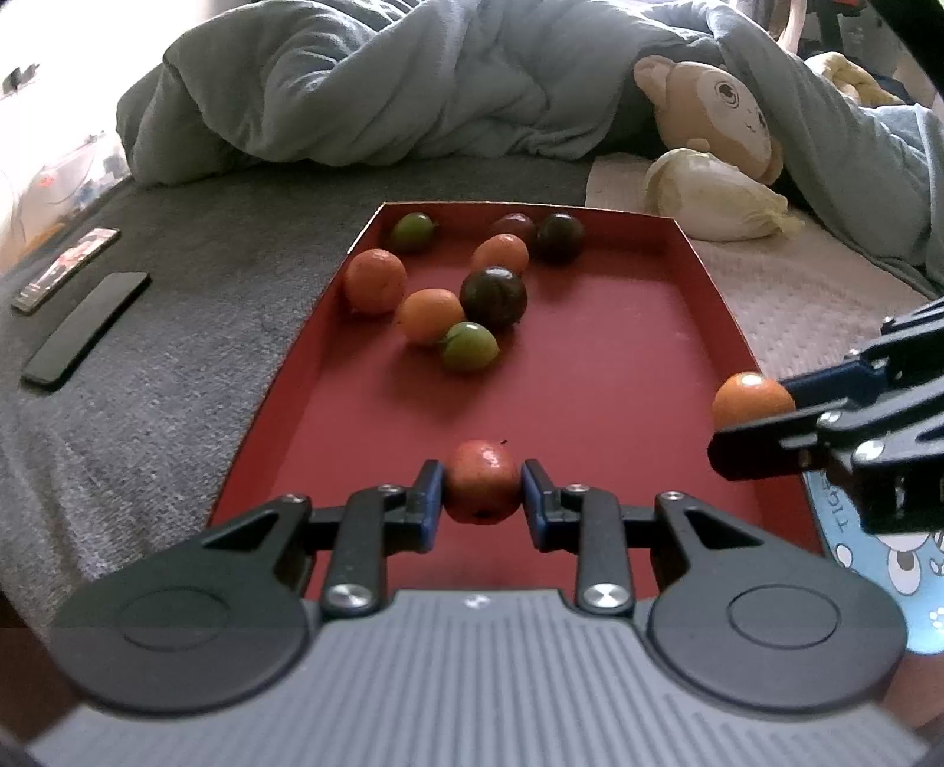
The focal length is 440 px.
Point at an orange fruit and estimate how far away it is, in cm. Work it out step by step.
Pixel: (375, 275)
Edges: (363, 313), (385, 250)
Size in the image = sqrt((385 - 363)**2 + (313 - 250)**2) = 67 px
Physical size ~ 4.2 cm
Depth = focal length * physical size / size in the image = 440 * 4.2 / 67 = 27.6 cm
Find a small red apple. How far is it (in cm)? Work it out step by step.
Pixel: (483, 475)
Edges: (482, 441), (482, 524)
Size in the image = 524 - 441 = 83 px
Physical size ~ 2.9 cm
Depth = focal length * physical size / size in the image = 440 * 2.9 / 83 = 15.4 cm
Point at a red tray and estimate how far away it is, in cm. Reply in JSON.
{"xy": [601, 387], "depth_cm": 23.4}
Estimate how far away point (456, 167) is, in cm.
46.7
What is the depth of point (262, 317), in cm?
26.9
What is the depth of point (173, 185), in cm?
48.0
